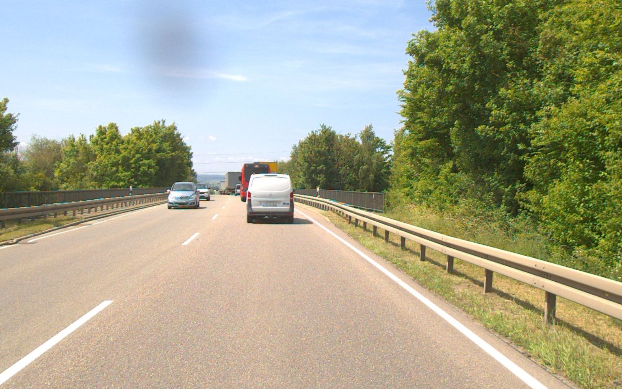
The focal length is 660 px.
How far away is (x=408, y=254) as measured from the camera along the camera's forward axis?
14.3 m

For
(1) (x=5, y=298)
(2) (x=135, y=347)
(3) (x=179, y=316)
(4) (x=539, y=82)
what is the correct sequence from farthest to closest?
(4) (x=539, y=82) > (1) (x=5, y=298) > (3) (x=179, y=316) > (2) (x=135, y=347)

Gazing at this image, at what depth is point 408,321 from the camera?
755 cm

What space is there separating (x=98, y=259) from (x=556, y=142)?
972cm

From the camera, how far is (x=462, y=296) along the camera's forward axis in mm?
8992

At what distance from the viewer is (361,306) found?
835 centimetres

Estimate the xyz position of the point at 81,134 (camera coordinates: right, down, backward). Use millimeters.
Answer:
(-25805, -6421, -72994)

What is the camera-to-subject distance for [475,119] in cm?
1896

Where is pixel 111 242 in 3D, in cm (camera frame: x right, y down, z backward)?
(-522, 121, -1701)

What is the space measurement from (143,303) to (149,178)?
67.5m

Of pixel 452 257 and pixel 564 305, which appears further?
pixel 452 257

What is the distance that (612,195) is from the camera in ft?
34.2

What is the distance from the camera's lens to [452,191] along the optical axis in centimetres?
2480

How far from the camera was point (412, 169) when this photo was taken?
3062cm

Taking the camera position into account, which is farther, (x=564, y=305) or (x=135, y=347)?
(x=564, y=305)

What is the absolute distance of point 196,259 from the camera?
520 inches

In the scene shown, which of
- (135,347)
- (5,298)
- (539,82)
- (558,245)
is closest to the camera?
(135,347)

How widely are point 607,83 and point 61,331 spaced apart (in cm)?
724

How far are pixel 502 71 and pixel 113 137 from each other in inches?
2523

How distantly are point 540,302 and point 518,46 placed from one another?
927cm

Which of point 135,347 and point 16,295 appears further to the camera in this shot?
point 16,295

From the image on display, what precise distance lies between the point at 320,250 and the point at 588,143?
20.2ft

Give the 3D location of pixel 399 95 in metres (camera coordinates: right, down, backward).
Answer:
(3.98, -4.24, -29.42)
